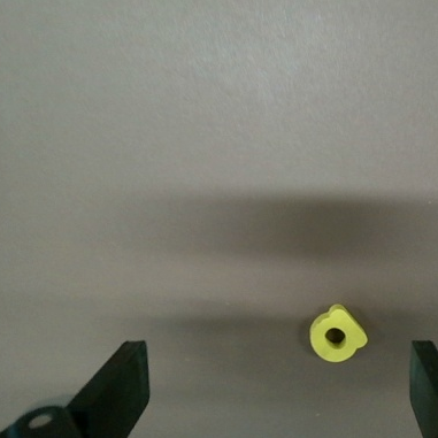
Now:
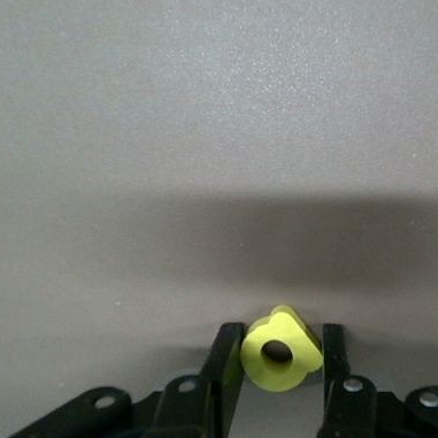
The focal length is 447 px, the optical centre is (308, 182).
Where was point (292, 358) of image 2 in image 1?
[346, 339]
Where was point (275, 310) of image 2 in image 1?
[333, 308]
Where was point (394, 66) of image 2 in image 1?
[416, 144]
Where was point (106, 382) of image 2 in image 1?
[218, 358]
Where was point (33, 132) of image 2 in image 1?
[171, 189]
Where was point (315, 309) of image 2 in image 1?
[362, 306]
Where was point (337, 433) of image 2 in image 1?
on the gripper
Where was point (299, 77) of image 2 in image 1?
[353, 152]
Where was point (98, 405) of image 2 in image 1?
on the gripper
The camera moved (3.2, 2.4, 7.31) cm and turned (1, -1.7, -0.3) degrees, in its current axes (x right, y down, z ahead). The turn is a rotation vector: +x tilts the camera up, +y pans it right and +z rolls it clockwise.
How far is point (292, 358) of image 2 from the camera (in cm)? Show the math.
Match in image 1: (346, 339)
Lens distortion: small
Without the rotation = (346, 339) rotated by (-1, 1.7, 0.3) degrees = (359, 349)
Shift in x = 359 − 292 = 67 px
Pixels from centre = 359 − 308 = 51 px
Depth = (focal length × move right − pixels from centre × move ahead) ÷ shift = (447 × 3.2 − 51 × 7.31) ÷ 67 = (1430.4 − 372.81) ÷ 67 = 1057.59 ÷ 67 = 15.8 cm
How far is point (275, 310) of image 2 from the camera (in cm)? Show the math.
Match in image 1: (333, 308)
Lens distortion: small
Without the rotation = (333, 308) rotated by (-1, 1.7, 0.3) degrees = (346, 317)
Shift in x = 346 − 275 = 71 px
Pixels from centre = 346 − 308 = 38 px
Depth = (focal length × move right − pixels from centre × move ahead) ÷ shift = (447 × 3.2 − 38 × 7.31) ÷ 71 = (1430.4 − 277.78) ÷ 71 = 1152.62 ÷ 71 = 16.2 cm
